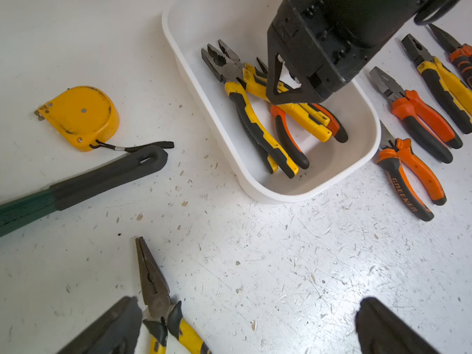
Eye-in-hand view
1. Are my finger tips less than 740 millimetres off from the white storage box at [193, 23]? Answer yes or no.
Yes
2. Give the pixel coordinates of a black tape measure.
I don't see a black tape measure.
